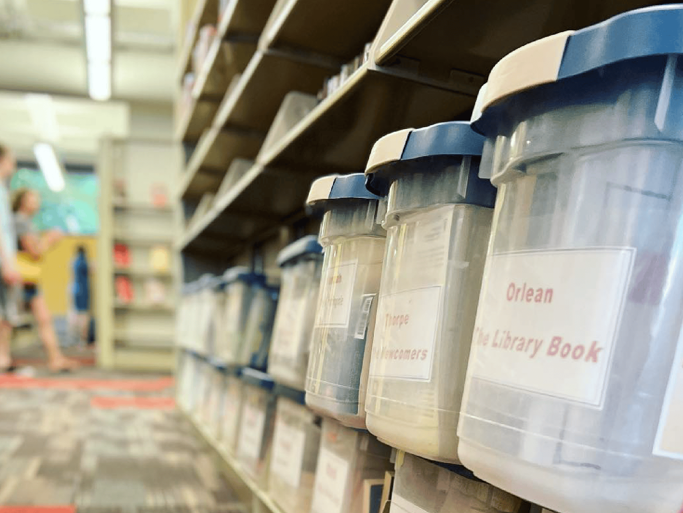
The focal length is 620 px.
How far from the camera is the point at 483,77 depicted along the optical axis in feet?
4.15

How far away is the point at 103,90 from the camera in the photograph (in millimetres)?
7685

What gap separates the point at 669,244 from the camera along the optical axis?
1.69 ft

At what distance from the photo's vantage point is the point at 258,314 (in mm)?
2125

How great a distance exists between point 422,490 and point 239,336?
1454 millimetres

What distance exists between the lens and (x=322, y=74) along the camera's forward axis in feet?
6.65

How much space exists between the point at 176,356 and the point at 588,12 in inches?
150

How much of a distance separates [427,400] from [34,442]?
8.41 feet

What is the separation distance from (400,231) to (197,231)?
2640mm

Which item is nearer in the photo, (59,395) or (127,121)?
(59,395)

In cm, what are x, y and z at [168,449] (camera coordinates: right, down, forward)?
(-77, 86, 275)

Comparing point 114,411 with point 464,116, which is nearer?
point 464,116

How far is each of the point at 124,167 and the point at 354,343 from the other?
560 cm

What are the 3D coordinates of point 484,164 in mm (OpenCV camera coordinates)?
(162, -103, 701)

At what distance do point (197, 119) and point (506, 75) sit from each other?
11.2 ft

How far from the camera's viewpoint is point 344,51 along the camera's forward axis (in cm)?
190

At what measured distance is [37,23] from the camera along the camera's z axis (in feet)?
20.9

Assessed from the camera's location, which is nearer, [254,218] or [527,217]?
[527,217]

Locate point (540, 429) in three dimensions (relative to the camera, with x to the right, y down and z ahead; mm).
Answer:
(174, 151, 544)

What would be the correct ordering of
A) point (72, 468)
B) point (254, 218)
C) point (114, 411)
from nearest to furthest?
1. point (72, 468)
2. point (254, 218)
3. point (114, 411)

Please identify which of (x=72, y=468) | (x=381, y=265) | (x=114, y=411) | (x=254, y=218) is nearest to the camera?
(x=381, y=265)

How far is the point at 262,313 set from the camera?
211 cm

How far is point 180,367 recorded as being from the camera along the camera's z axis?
408cm
